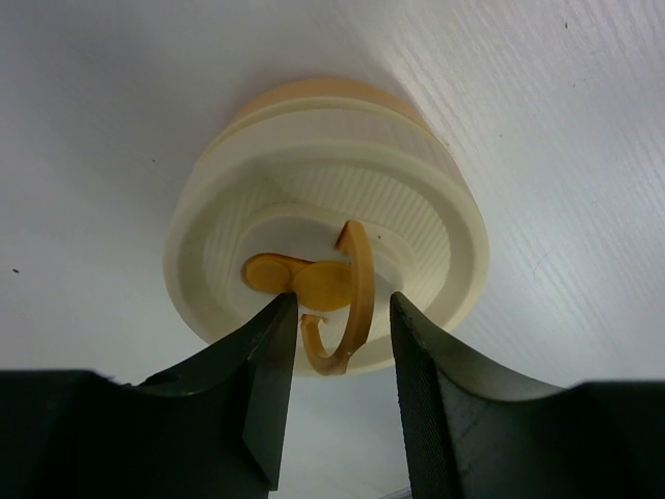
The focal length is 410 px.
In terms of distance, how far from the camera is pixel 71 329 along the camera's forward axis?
250 millimetres

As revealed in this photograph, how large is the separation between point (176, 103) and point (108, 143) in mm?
39

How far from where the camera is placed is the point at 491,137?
18.3 cm

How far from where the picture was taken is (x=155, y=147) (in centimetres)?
18.2

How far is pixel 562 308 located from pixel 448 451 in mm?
219

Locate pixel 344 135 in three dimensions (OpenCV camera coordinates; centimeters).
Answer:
(0.2, -3.4, 11.9)

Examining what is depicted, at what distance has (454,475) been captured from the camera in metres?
0.067

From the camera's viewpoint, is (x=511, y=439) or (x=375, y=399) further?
(x=375, y=399)

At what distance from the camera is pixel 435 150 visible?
13.7cm

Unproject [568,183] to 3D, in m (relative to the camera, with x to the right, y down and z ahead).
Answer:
(0.113, -0.033, 0.198)

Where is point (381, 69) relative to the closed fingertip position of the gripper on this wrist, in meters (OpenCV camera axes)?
(0.017, -0.093, 0.016)

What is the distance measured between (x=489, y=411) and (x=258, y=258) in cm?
10.3

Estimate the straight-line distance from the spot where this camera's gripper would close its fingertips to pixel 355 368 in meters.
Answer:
0.046

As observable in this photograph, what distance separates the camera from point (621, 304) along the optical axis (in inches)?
9.77

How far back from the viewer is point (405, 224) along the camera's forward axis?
138 mm

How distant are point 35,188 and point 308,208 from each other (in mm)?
149

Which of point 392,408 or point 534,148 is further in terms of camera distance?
point 392,408

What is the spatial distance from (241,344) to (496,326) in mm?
206

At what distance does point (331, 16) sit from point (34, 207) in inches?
6.64

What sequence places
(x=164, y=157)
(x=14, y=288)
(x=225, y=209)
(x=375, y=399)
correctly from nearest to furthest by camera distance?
1. (x=225, y=209)
2. (x=164, y=157)
3. (x=14, y=288)
4. (x=375, y=399)

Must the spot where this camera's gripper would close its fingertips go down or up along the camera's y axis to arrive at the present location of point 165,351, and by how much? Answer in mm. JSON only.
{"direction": "down", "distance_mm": 47}

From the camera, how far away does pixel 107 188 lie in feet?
0.635

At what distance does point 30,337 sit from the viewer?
9.97 inches

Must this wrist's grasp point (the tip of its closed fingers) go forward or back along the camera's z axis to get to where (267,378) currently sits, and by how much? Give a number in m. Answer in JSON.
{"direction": "back", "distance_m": 0.050}

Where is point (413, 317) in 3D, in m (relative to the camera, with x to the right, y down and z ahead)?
(0.021, 0.019, 0.115)

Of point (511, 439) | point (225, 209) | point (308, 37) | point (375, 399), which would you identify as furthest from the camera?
point (375, 399)

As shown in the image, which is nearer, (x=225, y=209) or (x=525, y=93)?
(x=225, y=209)
